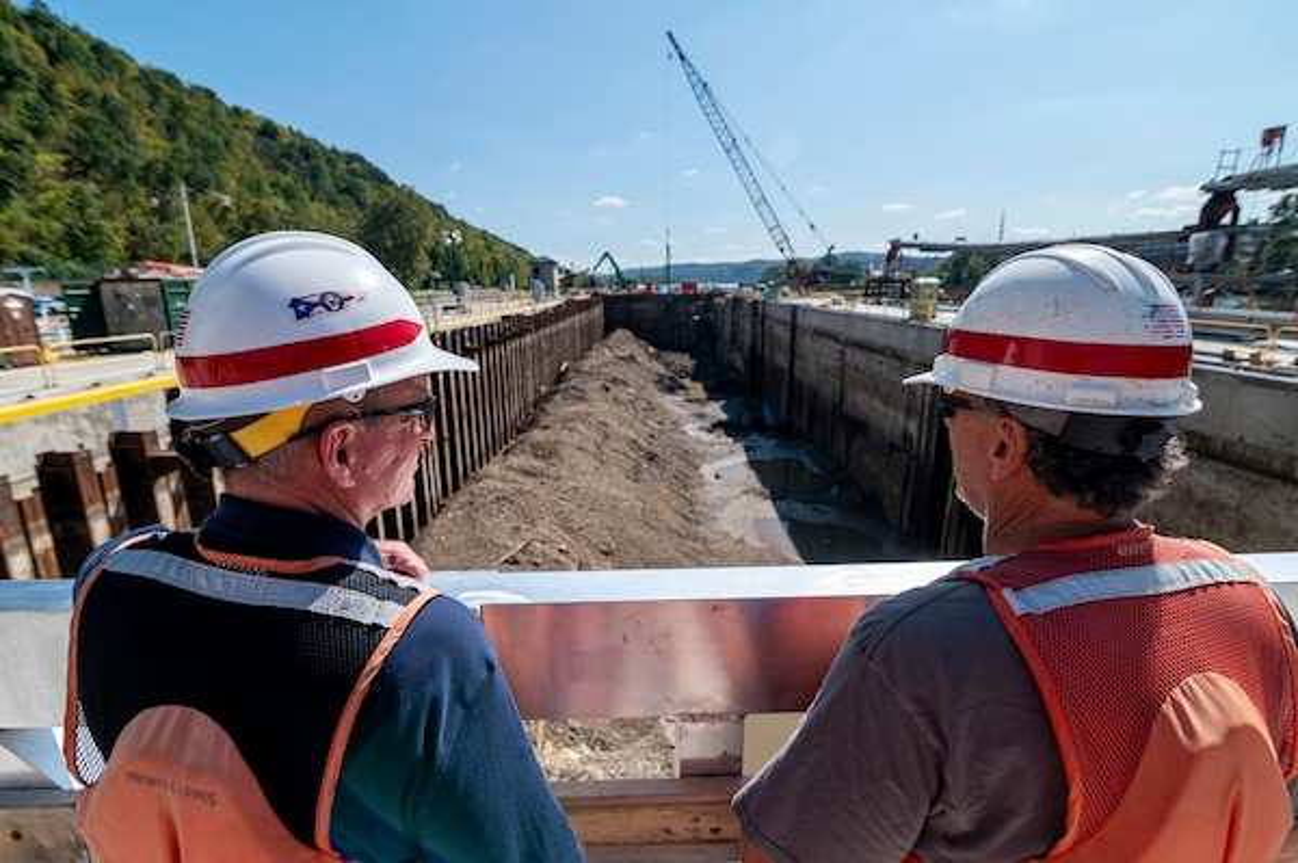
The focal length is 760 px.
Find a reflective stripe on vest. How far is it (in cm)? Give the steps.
Position in the image: (258, 587)
Edge pixels: (113, 561), (403, 613)
Size in the image = sqrt((403 - 113)^2 + (613 - 561)^2) = 295 px
Actual size ≈ 23.6 cm
Distance = focal length * actual size / size in the image = 760 * 23.6 / 295 = 60.8 cm
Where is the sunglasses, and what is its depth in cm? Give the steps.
Position in the image: (383, 412)
Edge pixels: (290, 437), (435, 405)
Size in the image = sqrt((435 - 290)^2 + (437 - 405)^2) = 148 px
Actual size ≈ 15.6 cm
Distance = focal length * actual size / size in the image = 760 * 15.6 / 148 = 80.1 cm
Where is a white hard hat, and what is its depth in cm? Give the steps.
Position in the image: (297, 329)
Edge pixels: (176, 342), (420, 316)
Size in the image = sqrt((420 - 176)^2 + (342 - 316)^2) = 245 px
Actual size ≈ 23.1 cm
Distance = focal length * actual size / size in the image = 760 * 23.1 / 245 = 71.7 cm
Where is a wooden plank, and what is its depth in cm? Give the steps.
Position in the image: (652, 812)
Edge pixels: (563, 807), (732, 812)
Size in the image = sqrt((732 - 563)^2 + (812 - 807)^2) = 169 px
Actual size ≈ 20.6 cm
Distance = focal length * actual size / size in the image = 760 * 20.6 / 169 = 92.6 cm
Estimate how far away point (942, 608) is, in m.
0.638
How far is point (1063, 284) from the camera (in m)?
0.733
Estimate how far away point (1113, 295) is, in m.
0.718
